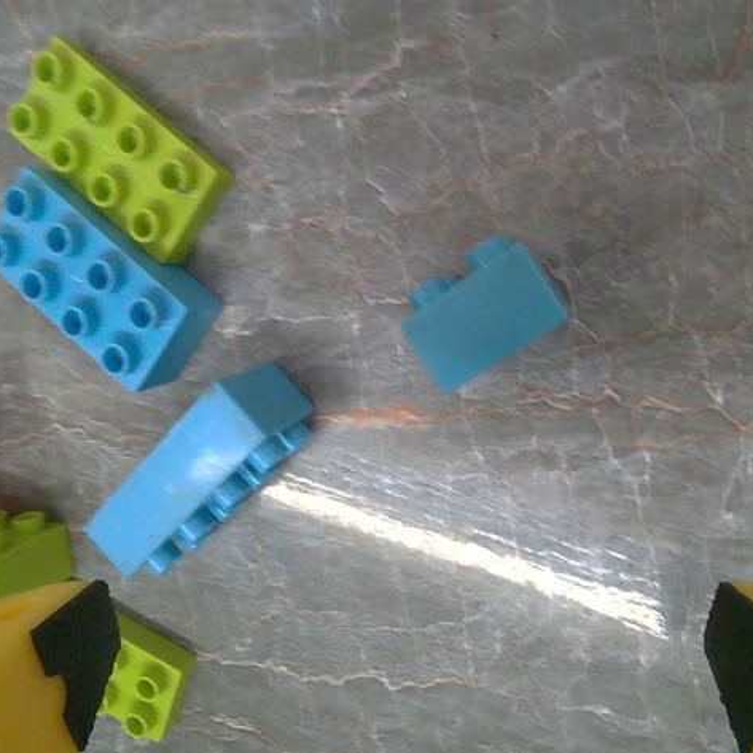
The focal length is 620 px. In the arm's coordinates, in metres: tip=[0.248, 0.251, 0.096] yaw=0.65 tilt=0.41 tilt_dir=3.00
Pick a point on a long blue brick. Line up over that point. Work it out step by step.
Long blue brick: pixel (202, 470)
Spot straight below the gripper: (495, 458)
Error right in the image: about -0.069 m
Error up in the image: about 0.000 m
Image right, in the arm's axes = (cos(yaw), sin(yaw)) = (cos(0.65), sin(0.65)) = (0.796, 0.605)
Image up, in the arm's axes = (-sin(yaw), cos(yaw)) = (-0.605, 0.796)
Move = error right * image right + error up * image up = -0.069 * (0.796, 0.605) + 0.000 * (-0.605, 0.796) = (-0.055, -0.042) m
Goal = tip + move = (0.248, 0.251) + (-0.055, -0.042) = (0.193, 0.209) m
Length of the move = sqrt((-0.055)^2 + (-0.042)^2) = 0.069 m
Lined up before moving (within 0.02 m)? 0.069 >= 0.02, so no
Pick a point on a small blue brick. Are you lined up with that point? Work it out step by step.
Small blue brick: pixel (484, 314)
Spot straight below the gripper: (495, 458)
Error right in the image: about 0.001 m
Error up in the image: about 0.042 m
Image right, in the arm's axes = (cos(yaw), sin(yaw)) = (cos(0.65), sin(0.65)) = (0.796, 0.605)
Image up, in the arm's axes = (-sin(yaw), cos(yaw)) = (-0.605, 0.796)
Move = error right * image right + error up * image up = 0.001 * (0.796, 0.605) + 0.042 * (-0.605, 0.796) = (-0.025, 0.034) m
Goal = tip + move = (0.248, 0.251) + (-0.025, 0.034) = (0.223, 0.285) m
Length of the move = sqrt((-0.025)^2 + 0.034^2) = 0.042 m
Lined up (within 0.02 m)? 0.042 >= 0.02, so no
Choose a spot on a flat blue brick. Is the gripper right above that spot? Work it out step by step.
Flat blue brick: pixel (91, 295)
Spot straight below the gripper: (495, 458)
Error right in the image: about -0.111 m
Error up in the image: about 0.044 m
Image right, in the arm's axes = (cos(yaw), sin(yaw)) = (cos(0.65), sin(0.65)) = (0.796, 0.605)
Image up, in the arm's axes = (-sin(yaw), cos(yaw)) = (-0.605, 0.796)
Move = error right * image right + error up * image up = -0.111 * (0.796, 0.605) + 0.044 * (-0.605, 0.796) = (-0.115, -0.032) m
Goal = tip + move = (0.248, 0.251) + (-0.115, -0.032) = (0.133, 0.219) m
Length of the move = sqrt((-0.115)^2 + (-0.032)^2) = 0.119 m
Lined up (within 0.02 m)? 0.119 >= 0.02, so no
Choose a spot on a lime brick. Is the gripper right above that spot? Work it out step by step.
Lime brick: pixel (115, 147)
Spot straight below the gripper: (495, 458)
Error right in the image: about -0.103 m
Error up in the image: about 0.084 m
Image right, in the arm's axes = (cos(yaw), sin(yaw)) = (cos(0.65), sin(0.65)) = (0.796, 0.605)
Image up, in the arm's axes = (-sin(yaw), cos(yaw)) = (-0.605, 0.796)
Move = error right * image right + error up * image up = -0.103 * (0.796, 0.605) + 0.084 * (-0.605, 0.796) = (-0.133, 0.005) m
Goal = tip + move = (0.248, 0.251) + (-0.133, 0.005) = (0.115, 0.256) m
Length of the move = sqrt((-0.133)^2 + 0.005^2) = 0.133 m
Lined up (within 0.02 m)? 0.133 >= 0.02, so no
